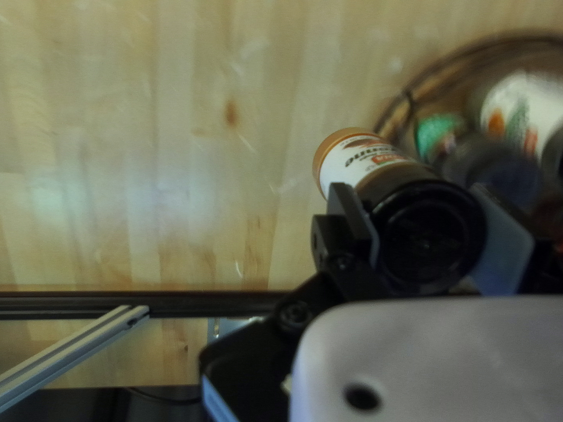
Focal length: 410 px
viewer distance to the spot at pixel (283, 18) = 30.8 cm
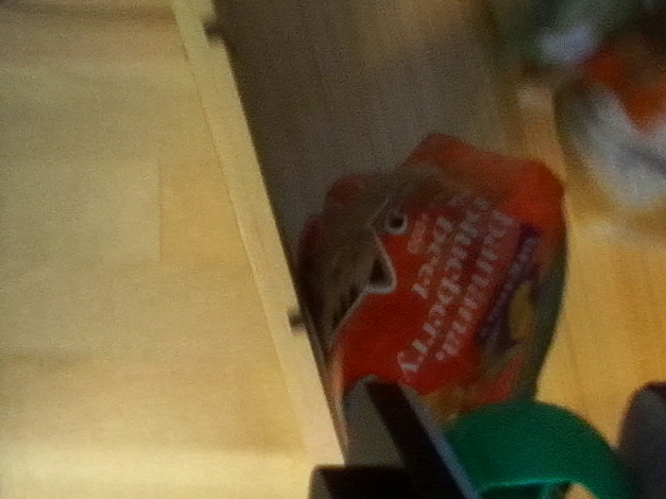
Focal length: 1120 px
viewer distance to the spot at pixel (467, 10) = 31.6 cm
